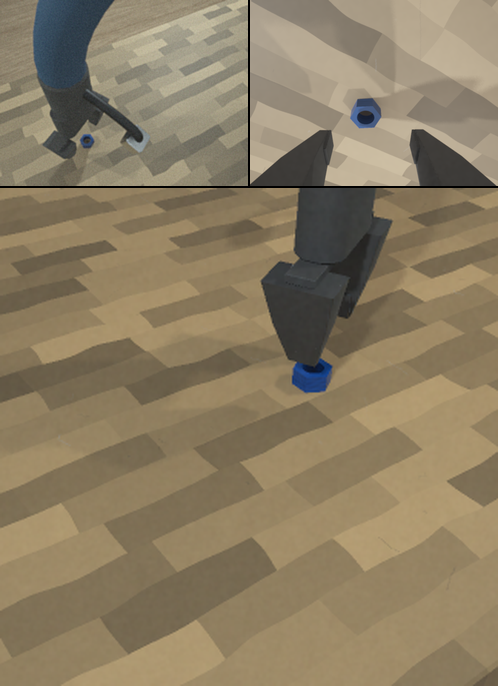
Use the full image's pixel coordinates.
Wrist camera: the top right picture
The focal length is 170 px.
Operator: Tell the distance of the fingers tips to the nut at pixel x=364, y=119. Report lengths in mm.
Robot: ~32 mm
